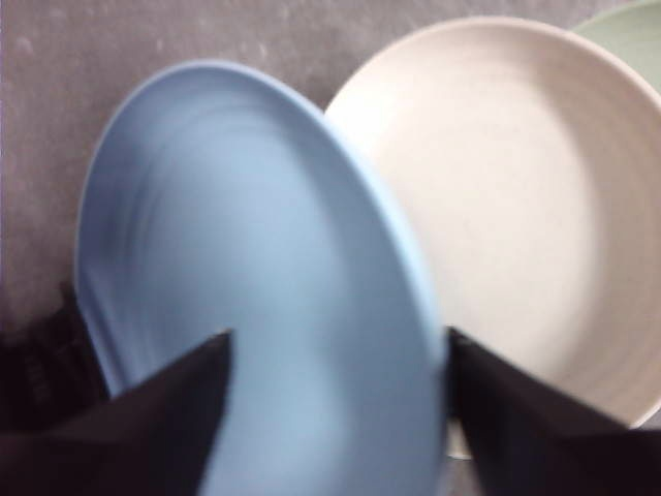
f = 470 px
Measured from the fingertips, the cream-white plate @ (x=516, y=207) is 13.2 centimetres away.
Along the gripper's pointing direction, the blue plate @ (x=259, y=300) lies ahead of the fingertips by 4.2 centimetres.
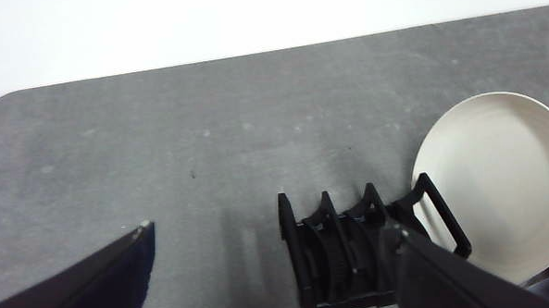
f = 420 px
Measured from the fingertips, the cream plate @ (x=489, y=181) is 41.4 centimetres away.
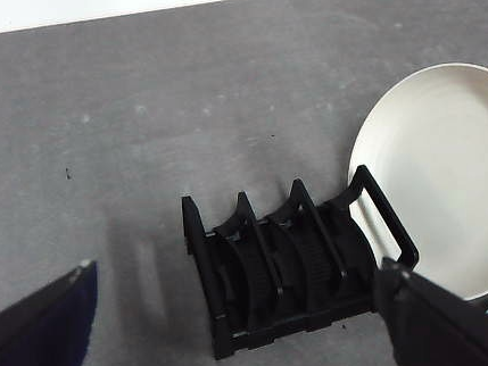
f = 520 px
Measured from the fingertips, the rack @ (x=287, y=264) is 36.2 centimetres away.
